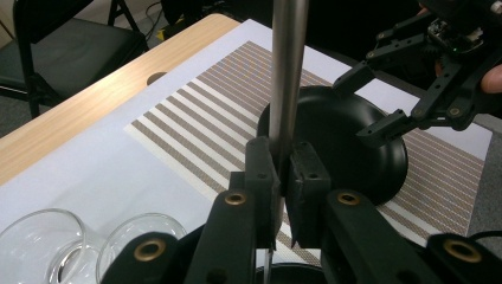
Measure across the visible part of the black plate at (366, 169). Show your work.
Actual span ≈ 20.0 cm
Edges: (310, 87), (392, 195)
Span in the image = √((392 - 310)² + (195 - 87)²) = 136 px
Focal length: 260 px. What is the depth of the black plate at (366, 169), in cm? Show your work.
Depth = focal length × actual span / span in the image = 260 × 20.0 / 136 = 38.2 cm
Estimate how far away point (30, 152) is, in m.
0.370
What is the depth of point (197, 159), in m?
0.359
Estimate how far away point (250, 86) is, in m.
0.446
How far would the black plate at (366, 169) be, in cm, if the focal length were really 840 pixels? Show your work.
Depth = focal length × actual span / span in the image = 840 × 20.0 / 136 = 123.5 cm
